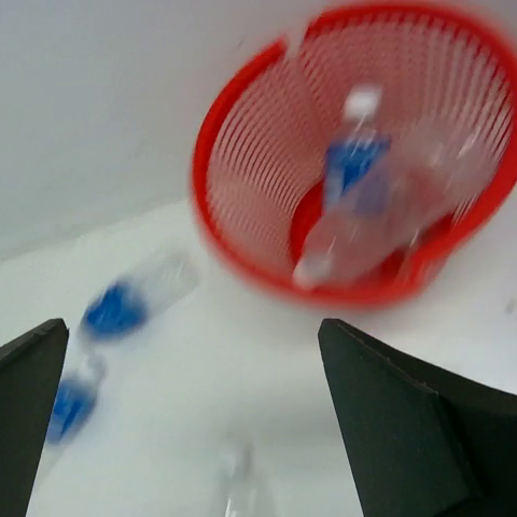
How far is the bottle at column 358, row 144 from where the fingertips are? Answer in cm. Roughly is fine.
About 31 centimetres straight-line.
